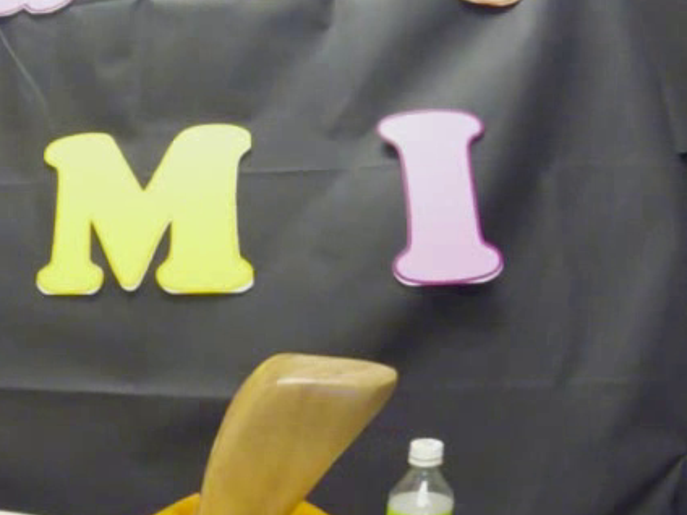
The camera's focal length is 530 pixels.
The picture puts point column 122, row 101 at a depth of 32 inches.
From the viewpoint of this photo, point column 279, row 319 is 30 inches away.
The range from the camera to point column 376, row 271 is 30 inches.
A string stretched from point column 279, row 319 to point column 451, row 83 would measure 21 inches.
